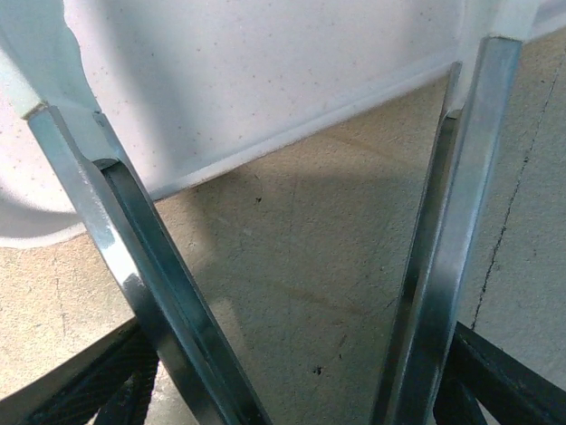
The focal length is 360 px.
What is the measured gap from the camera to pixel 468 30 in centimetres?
8.3

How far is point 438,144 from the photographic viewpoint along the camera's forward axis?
8.3cm

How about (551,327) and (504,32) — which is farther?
(551,327)

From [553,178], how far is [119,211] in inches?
4.05

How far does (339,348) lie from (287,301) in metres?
0.019

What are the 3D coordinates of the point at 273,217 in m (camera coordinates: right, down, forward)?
(-0.002, 0.001, 0.095)

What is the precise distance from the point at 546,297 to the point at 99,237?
0.106 m

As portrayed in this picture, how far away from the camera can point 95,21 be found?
96 millimetres

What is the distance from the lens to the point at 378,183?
0.304 feet

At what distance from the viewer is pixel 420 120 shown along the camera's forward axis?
0.092 m

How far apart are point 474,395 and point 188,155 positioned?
3.38 inches

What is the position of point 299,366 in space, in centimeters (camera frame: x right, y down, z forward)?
(0.4, 4.1, 9.5)

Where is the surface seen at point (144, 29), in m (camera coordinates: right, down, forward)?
(-0.037, -0.049, 0.095)

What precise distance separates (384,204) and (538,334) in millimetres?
52

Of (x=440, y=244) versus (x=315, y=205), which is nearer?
(x=440, y=244)

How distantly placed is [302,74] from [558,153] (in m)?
0.068

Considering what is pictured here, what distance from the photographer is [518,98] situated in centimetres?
9.0

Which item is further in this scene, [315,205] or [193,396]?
[315,205]

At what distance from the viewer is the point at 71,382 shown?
0.203ft

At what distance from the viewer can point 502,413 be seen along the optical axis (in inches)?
2.42

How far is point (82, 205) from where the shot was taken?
0.214ft
